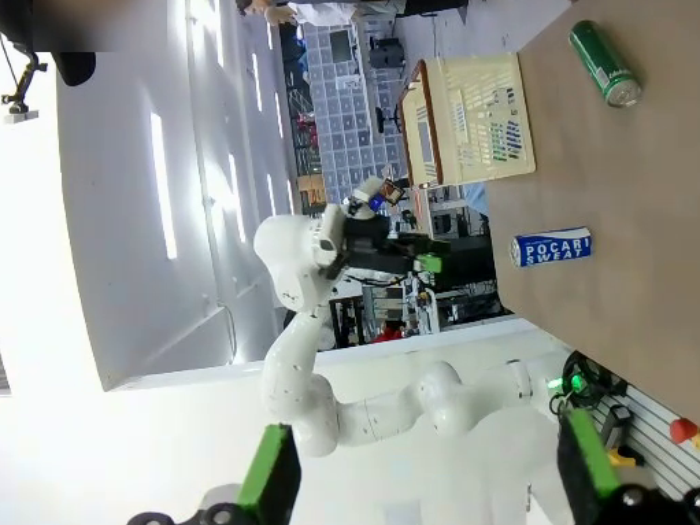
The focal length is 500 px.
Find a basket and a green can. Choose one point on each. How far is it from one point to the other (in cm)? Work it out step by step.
Basket: pixel (462, 106), depth ≈ 90.6 cm
Green can: pixel (614, 78), depth ≈ 53.1 cm
Difference across the image ≈ 16.2 cm
Depth difference = 90.6 − 53.1 = 37.5 cm
Total distance = √(difference across the image² + depth difference²) = √(16.2² + 37.5²) = 40.8 cm
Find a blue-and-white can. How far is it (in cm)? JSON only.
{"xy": [569, 243], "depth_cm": 75.9}
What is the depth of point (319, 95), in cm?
612.0
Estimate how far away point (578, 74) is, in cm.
69.0
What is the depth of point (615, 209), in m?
0.659
